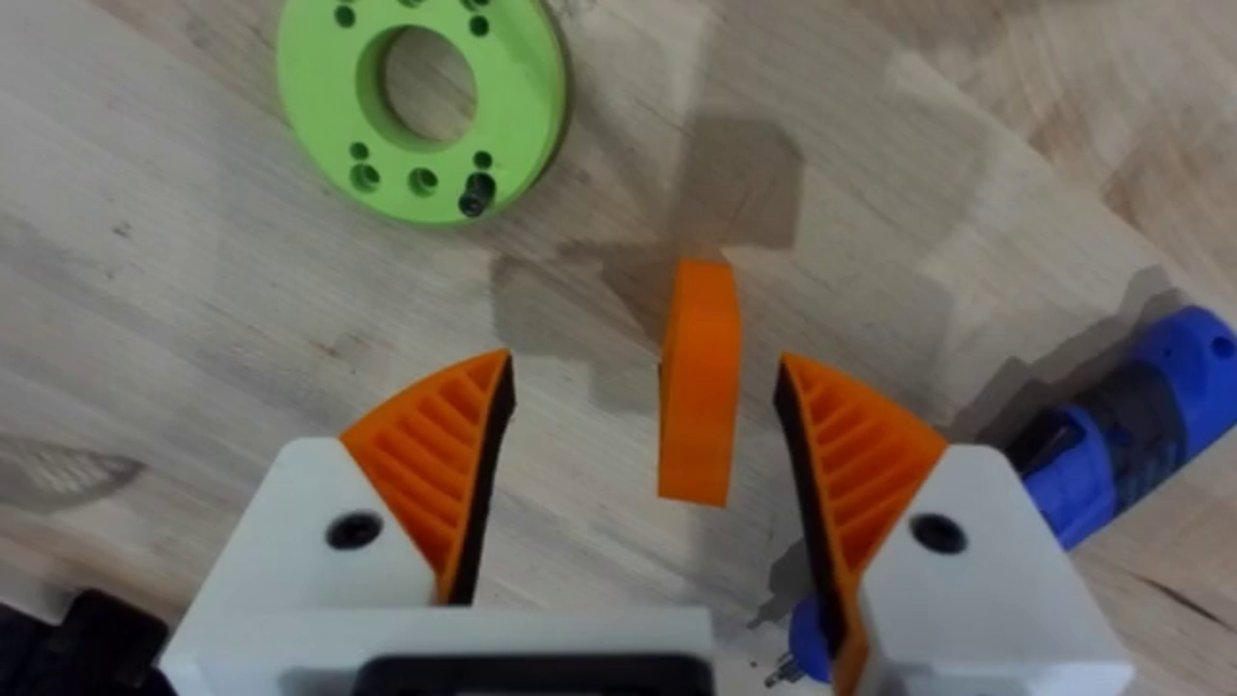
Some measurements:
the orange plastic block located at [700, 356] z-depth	209mm
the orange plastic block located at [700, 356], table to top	90mm
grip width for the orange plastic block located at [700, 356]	22mm
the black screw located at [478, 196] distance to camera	226mm
